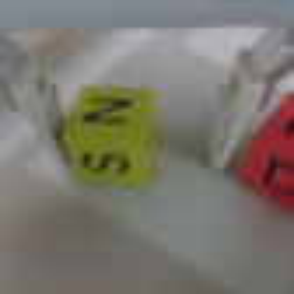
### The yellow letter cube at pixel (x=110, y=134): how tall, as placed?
about 3.5 centimetres

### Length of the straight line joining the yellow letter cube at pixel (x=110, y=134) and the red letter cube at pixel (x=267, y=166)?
about 6.9 centimetres

